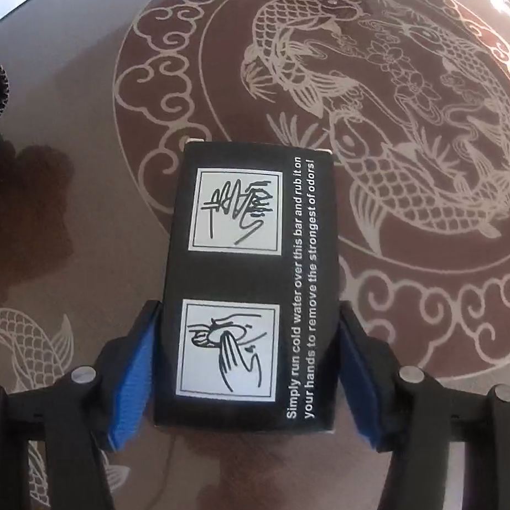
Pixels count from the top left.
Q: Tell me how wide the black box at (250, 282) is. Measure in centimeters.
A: 5.9
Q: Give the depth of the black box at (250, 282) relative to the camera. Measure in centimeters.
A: 11.1
